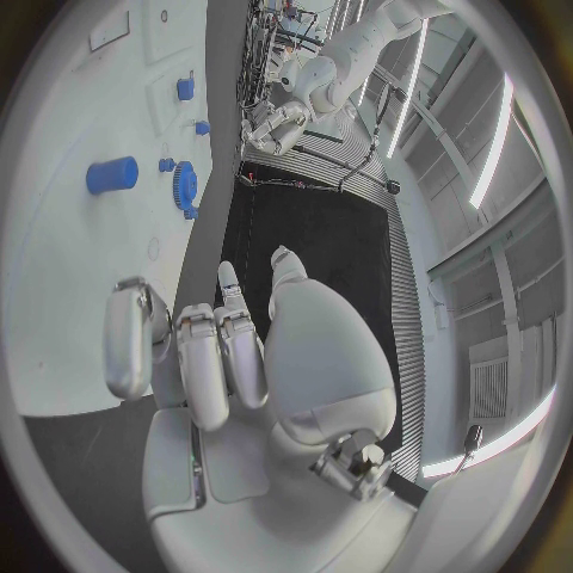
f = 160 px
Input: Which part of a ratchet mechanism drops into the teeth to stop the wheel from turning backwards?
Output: The pawl drops into the teeth and stops the wheel from turning backwards.
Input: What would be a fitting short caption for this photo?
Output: Robot hand beside a table of parts
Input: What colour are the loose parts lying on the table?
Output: Blue
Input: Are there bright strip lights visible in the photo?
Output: Yes, there are.
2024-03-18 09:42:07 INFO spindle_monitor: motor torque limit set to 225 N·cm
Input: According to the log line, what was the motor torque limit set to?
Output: The motor torque limit was set to 225 N·cm.
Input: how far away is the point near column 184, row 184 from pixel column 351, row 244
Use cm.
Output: 140cm.
